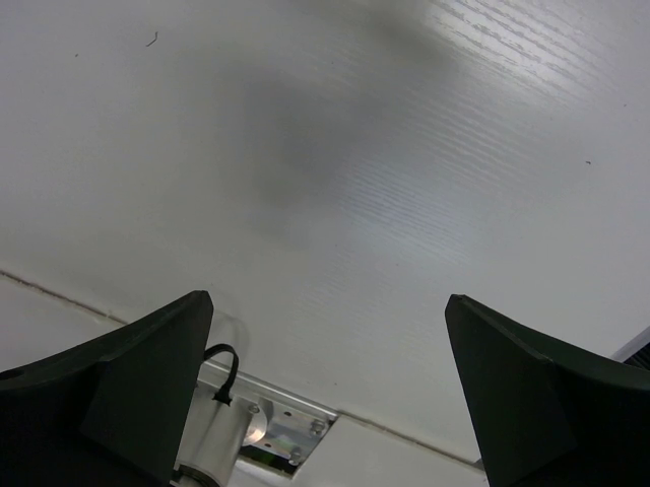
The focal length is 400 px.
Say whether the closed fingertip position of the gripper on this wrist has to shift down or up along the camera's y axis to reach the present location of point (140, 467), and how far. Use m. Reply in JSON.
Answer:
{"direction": "down", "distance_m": 0.032}

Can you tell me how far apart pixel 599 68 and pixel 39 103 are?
0.32m

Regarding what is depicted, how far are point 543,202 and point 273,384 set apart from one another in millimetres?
265

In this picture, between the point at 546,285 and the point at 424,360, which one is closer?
the point at 546,285

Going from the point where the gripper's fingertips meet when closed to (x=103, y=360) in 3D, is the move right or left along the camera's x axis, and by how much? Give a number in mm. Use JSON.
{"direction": "left", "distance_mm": 45}

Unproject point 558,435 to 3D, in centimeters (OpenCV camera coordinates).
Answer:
(4.4, 3.6, 7.7)

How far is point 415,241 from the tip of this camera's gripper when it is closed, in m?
0.13

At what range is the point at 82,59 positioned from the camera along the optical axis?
0.756 feet

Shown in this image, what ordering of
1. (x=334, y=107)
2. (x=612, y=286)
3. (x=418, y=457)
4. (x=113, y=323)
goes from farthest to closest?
(x=418, y=457) → (x=113, y=323) → (x=612, y=286) → (x=334, y=107)

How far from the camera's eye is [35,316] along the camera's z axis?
13.79 inches

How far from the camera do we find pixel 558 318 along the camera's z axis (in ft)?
0.91

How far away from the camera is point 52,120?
0.833 ft

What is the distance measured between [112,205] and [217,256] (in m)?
0.08

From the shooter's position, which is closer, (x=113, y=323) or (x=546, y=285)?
(x=546, y=285)

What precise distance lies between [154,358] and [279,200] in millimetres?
169

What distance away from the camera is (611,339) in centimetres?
28.1

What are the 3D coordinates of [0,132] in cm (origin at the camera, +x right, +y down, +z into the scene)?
(-22.2, -7.8, 26.4)

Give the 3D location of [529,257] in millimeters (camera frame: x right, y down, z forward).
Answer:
(127, 6, 256)

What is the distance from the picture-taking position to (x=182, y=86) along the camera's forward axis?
0.757ft

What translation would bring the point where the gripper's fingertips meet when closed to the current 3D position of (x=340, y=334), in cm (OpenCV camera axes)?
(0.9, 4.6, 16.7)

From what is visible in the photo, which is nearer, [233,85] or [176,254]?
[233,85]

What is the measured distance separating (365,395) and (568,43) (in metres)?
0.29

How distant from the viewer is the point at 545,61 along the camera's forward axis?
198 millimetres

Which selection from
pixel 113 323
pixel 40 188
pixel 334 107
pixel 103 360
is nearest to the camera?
pixel 103 360

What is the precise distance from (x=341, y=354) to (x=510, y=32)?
0.813 feet

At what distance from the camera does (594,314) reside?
0.894 ft

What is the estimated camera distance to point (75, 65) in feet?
0.76
